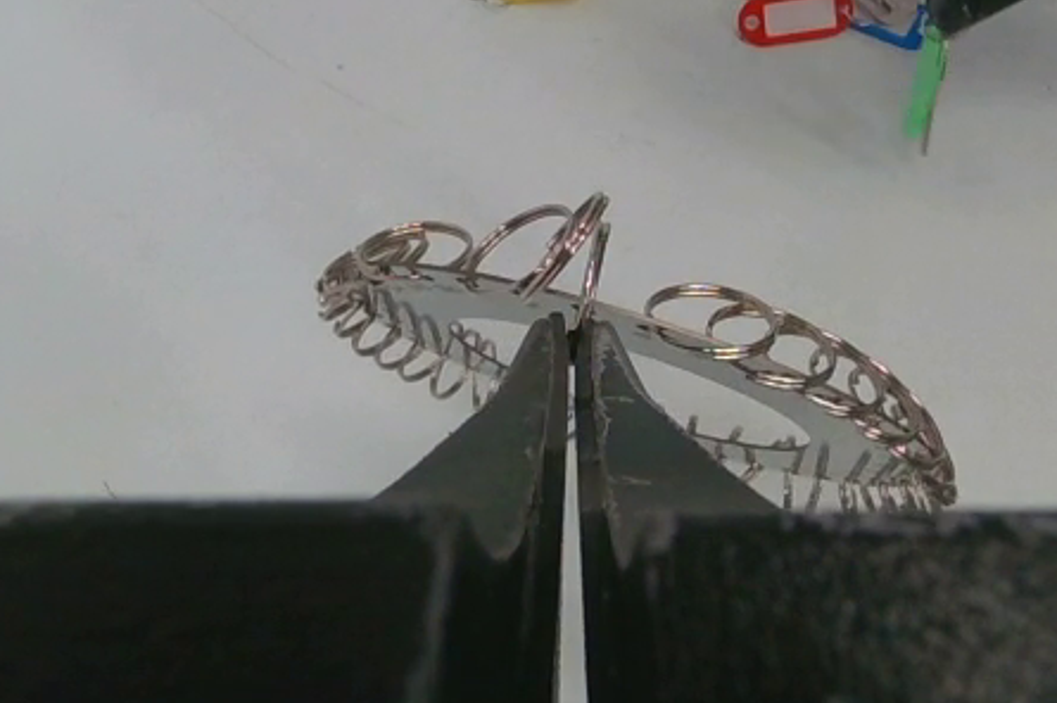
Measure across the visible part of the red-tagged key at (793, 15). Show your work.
Actual size ≈ 4.9 cm
Edge pixels: (738, 25), (853, 6)
Size in the image = √((853 - 738)² + (25 - 6)²) = 117 px
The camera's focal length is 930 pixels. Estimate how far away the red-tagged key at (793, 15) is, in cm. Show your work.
Distance from the camera = focal length × actual size / size in the image = 930 × 4.9 / 117 = 38.9 cm
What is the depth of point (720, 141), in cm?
39.5
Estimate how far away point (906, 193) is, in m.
0.368
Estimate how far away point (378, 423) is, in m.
0.378
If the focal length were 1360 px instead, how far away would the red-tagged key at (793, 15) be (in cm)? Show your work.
Distance from the camera = focal length × actual size / size in the image = 1360 × 4.9 / 117 = 57.0 cm
